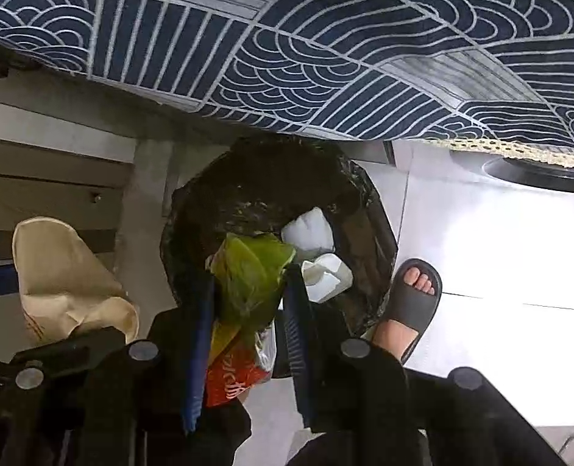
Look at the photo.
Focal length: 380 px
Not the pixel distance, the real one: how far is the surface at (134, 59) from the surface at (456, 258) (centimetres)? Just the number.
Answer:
80.6
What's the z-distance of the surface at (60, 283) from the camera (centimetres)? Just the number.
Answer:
16.3
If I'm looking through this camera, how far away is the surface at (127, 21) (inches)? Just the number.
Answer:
5.8
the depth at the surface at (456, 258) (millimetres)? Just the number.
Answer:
806
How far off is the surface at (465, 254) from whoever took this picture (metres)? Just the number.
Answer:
0.798
